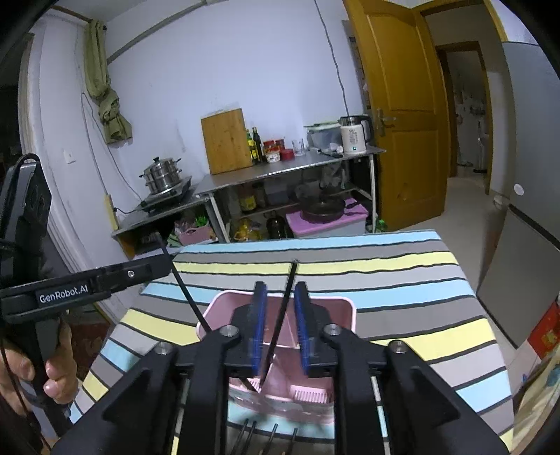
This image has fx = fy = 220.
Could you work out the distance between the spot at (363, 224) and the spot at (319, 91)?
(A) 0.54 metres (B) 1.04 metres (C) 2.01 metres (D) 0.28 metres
(B) 1.04 metres
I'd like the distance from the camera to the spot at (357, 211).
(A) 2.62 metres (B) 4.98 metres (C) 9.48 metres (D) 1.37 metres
(D) 1.37 metres
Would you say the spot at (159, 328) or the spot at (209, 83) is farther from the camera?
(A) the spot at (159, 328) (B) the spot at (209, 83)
(B) the spot at (209, 83)
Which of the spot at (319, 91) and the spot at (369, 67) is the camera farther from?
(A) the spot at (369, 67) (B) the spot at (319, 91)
(B) the spot at (319, 91)
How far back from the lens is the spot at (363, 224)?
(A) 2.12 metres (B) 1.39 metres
(B) 1.39 metres
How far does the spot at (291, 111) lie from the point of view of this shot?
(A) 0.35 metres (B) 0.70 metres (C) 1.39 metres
(C) 1.39 metres
